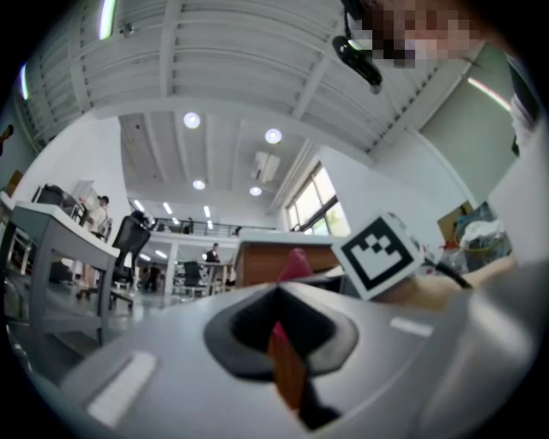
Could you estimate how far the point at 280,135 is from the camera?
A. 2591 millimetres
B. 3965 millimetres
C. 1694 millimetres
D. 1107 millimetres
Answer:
B.
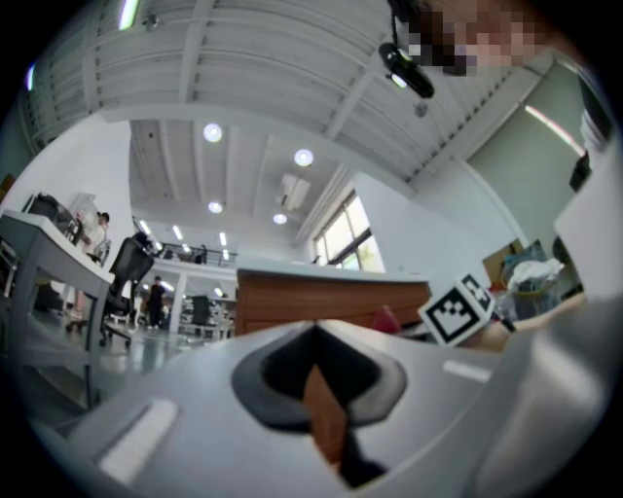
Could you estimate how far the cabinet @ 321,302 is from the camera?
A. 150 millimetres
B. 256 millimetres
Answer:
B.
